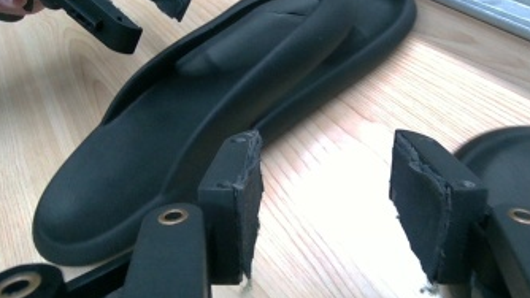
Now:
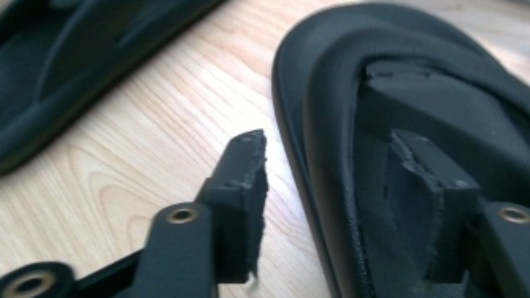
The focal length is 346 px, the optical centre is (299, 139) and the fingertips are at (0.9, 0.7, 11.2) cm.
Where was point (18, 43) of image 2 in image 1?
[145, 103]
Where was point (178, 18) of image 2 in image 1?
[317, 97]
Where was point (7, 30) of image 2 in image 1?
[136, 92]
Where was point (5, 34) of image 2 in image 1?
[134, 95]
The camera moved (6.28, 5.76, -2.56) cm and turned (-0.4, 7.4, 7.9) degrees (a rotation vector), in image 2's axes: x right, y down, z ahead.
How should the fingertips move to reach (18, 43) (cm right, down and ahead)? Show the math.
Same point in image 1: (145, 103)
Lens distortion: small
Corrected for the turn = (145, 103) rotated by (0.4, -7.4, -7.9) degrees = (84, 124)
Disparity in y = 124 − 43 = 81 px
Pixels from centre = 124 − 139 = -15 px
Depth = (focal length × move down − pixels from centre × move ahead) ÷ disparity = (346 × 5.76 − (-15) × (-2.56)) ÷ 81 = (1992.96 − 38.4) ÷ 81 = 1954.56 ÷ 81 = 24.1 cm
Right of the camera ≈ -19.8 cm
Down from the camera ≈ -6.7 cm
From the fingertips = (right, down, depth) − fingertips = (-19.8, -6.7, 24.1) − (0.9, 0.7, 11.2) = (-20.7, -7.4, 12.9) cm
Would closing now pinch that exact spot? no
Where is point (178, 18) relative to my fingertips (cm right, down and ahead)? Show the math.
Same point in image 1: (317, 97)
Lens distortion: small
Corrected for the turn = (317, 97) rotated by (0.4, -7.4, -7.9) degrees = (266, 95)
Disparity in x = 266 − 178 = 88 px
Pixels from centre = 266 − 299 = -33 px
Depth = (focal length × move right − pixels from centre × move ahead) ÷ disparity = (346 × 6.28 − (-33) × (-2.56)) ÷ 88 = (2172.88 − 84.48) ÷ 88 = 2088.4 ÷ 88 = 23.7 cm
Right of the camera = (x − centre x) × depth ÷ focal length = (178 − 299) × 23.7 ÷ 346 = -8.3 cm
Down from the camera = (y − centre y) × depth ÷ focal length = (18 − 139) × 23.7 ÷ 346 = -8.3 cm
From the fingertips = (right, down, depth) − fingertips = (-8.3, -8.3, 23.7) − (0.9, 0.7, 11.2) = (-9.2, -9.0, 12.5) cm
Would closing now pinch that exact spot? no
